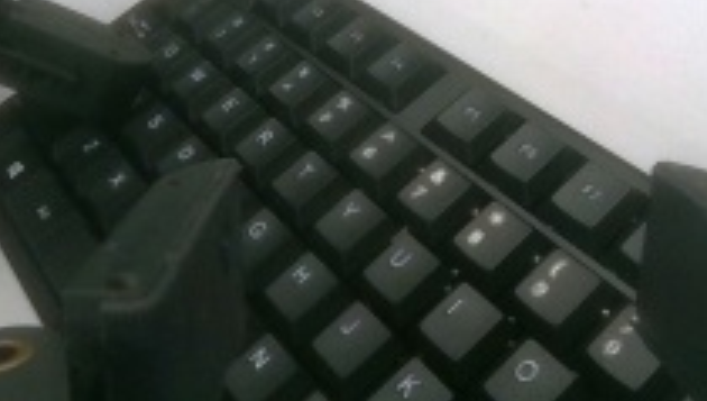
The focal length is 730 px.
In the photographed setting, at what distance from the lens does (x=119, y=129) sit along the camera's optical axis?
22.0 cm

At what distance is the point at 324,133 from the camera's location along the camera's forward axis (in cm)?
19.3

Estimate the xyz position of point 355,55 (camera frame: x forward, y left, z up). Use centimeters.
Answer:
(20.6, -0.1, 4.1)

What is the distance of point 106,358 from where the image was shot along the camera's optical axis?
6.8 centimetres

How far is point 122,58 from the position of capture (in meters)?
0.213

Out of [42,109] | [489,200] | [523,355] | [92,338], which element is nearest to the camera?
[92,338]

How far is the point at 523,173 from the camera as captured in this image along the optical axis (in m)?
0.168

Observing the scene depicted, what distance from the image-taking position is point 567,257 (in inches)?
6.06

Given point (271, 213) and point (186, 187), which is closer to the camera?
point (186, 187)

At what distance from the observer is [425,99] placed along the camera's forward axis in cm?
19.5

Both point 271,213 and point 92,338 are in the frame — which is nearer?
point 92,338

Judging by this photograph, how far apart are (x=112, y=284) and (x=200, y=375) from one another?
0.016 m

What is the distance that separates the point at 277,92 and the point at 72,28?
0.063m

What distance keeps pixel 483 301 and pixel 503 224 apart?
0.019m

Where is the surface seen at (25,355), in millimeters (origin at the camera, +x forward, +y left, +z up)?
(68, 30, -14)

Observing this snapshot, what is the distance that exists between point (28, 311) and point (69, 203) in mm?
34

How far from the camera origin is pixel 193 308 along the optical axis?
78mm

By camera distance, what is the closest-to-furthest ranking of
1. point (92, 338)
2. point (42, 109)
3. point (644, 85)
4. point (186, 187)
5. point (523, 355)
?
point (92, 338) < point (186, 187) < point (523, 355) < point (644, 85) < point (42, 109)

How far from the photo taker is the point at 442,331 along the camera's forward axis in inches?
6.02

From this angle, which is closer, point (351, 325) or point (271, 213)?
point (351, 325)

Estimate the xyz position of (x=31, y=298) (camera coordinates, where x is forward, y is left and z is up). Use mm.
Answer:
(197, 85, -26)

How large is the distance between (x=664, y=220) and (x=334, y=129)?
0.364ft
